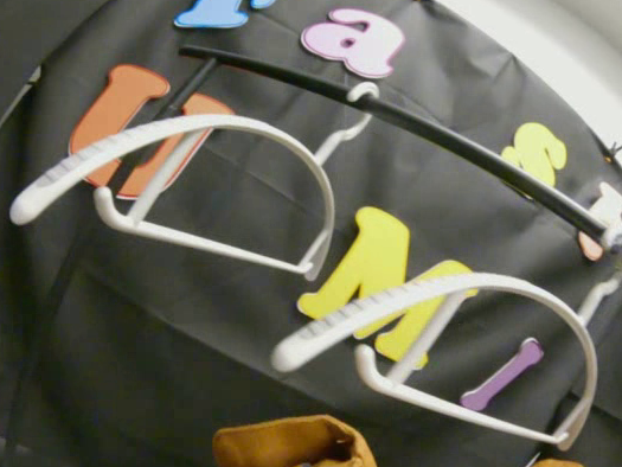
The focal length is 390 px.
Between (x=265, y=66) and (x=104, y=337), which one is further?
(x=104, y=337)

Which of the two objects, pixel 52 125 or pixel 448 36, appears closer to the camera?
pixel 52 125

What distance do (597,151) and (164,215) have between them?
1.119 m

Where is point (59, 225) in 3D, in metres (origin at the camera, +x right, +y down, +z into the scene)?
(-0.494, -0.043, 0.636)

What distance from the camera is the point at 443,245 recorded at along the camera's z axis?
747 millimetres

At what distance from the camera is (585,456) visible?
618 millimetres

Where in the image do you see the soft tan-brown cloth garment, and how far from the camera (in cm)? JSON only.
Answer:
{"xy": [289, 453], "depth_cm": 13.0}

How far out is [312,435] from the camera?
0.425 ft

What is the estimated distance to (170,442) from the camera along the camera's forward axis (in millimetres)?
696

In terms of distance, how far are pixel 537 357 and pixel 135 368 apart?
0.909m

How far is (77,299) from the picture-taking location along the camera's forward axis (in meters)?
0.635

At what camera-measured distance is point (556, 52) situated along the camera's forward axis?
2.954ft

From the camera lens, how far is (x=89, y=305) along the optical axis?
0.641 metres

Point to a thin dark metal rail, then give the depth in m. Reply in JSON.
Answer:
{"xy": [486, 162], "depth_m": 0.247}

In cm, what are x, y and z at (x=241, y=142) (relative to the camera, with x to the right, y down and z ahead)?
(-13.2, -20.1, 70.2)

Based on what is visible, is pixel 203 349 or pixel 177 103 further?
pixel 203 349

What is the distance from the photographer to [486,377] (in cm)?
72.8

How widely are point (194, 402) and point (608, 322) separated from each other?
1.023 m

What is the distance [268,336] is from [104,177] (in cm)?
47.0
